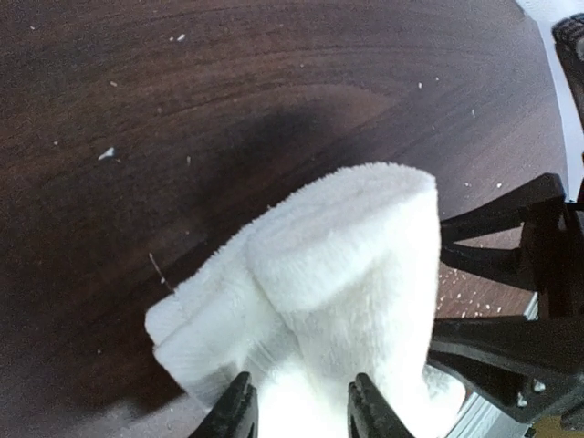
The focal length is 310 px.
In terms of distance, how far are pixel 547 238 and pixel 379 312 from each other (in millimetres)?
102

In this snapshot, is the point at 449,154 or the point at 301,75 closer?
the point at 301,75

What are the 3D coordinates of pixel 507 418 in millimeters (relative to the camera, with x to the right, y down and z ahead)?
(318, 290, 333)

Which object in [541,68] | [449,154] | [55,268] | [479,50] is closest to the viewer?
[55,268]

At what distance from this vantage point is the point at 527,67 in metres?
0.274

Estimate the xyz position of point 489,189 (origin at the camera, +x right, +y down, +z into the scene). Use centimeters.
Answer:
(14.8, -3.0, 20.8)

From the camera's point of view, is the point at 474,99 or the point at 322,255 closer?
the point at 322,255

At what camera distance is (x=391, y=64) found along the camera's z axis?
0.142 meters

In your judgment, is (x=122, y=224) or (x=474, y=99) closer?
(x=122, y=224)

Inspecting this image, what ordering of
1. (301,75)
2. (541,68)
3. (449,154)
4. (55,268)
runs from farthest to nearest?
(541,68) → (449,154) → (301,75) → (55,268)

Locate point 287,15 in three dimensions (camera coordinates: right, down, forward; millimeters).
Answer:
(-5, -90, 109)

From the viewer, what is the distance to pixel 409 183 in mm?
84

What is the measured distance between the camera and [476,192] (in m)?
0.196

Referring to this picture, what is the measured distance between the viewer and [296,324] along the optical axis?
8.9cm

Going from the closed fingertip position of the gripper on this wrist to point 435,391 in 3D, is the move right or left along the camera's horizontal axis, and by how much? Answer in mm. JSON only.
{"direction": "right", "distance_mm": 56}

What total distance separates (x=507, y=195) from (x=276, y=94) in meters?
0.111

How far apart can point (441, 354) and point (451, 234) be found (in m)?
0.057

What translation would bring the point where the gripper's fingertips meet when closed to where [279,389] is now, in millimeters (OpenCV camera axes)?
(-8, 1, 1)

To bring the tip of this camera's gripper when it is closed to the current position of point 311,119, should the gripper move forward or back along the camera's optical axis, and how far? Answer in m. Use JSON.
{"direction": "forward", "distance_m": 0.026}

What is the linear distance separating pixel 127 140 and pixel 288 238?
60 mm

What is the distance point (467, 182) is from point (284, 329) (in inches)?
6.52

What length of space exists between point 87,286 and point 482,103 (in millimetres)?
268

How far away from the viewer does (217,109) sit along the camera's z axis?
9.9cm

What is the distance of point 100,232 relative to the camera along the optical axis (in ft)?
0.272

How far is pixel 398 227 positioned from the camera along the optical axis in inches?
3.04

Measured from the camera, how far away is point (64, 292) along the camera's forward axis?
77mm

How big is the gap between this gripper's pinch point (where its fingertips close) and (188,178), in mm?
79
